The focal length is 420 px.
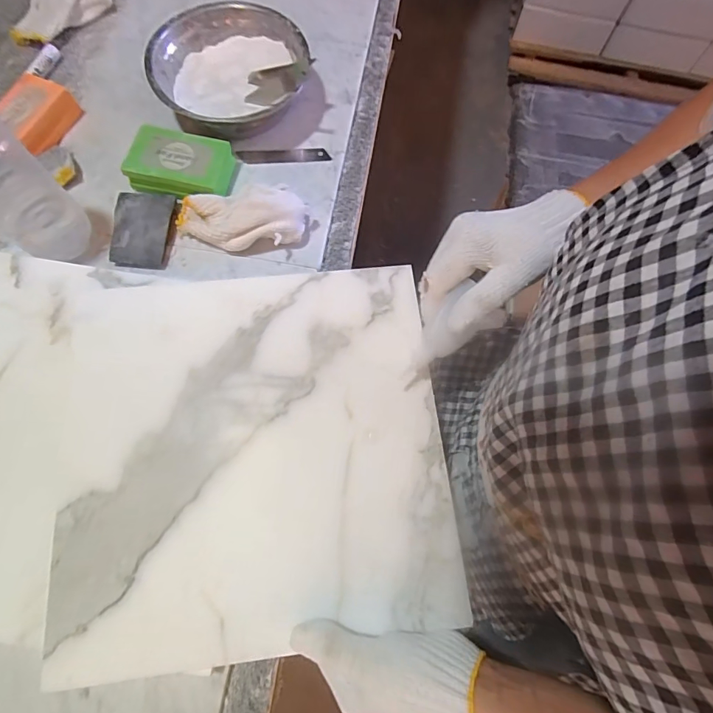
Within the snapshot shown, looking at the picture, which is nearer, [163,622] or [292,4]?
[163,622]

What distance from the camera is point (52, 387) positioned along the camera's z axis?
0.36 metres

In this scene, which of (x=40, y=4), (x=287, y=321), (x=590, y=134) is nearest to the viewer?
(x=287, y=321)

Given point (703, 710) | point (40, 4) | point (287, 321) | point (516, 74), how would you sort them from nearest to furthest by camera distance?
1. point (703, 710)
2. point (287, 321)
3. point (40, 4)
4. point (516, 74)

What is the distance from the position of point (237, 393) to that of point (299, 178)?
0.25 m

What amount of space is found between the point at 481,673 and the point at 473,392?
0.24 metres

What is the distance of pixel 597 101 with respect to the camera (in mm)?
682

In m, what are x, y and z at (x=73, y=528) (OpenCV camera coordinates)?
(-0.211, 0.129, 0.316)

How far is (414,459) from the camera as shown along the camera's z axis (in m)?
0.34

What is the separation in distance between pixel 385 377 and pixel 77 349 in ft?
0.87

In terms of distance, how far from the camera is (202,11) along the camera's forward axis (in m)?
0.47

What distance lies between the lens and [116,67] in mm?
502

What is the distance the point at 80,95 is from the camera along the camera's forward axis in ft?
1.62

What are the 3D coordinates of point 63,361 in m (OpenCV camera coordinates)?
(-0.250, 0.005, 0.364)

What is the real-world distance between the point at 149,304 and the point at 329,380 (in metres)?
0.17

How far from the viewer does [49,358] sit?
0.36 meters

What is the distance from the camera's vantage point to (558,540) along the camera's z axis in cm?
18.5

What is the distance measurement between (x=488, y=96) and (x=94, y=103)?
4.708 ft

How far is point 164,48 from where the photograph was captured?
44.4cm

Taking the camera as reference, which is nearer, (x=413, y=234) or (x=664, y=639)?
(x=664, y=639)

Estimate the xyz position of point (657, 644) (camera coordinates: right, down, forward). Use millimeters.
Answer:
(107, 103, 145)

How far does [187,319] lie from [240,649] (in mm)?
259
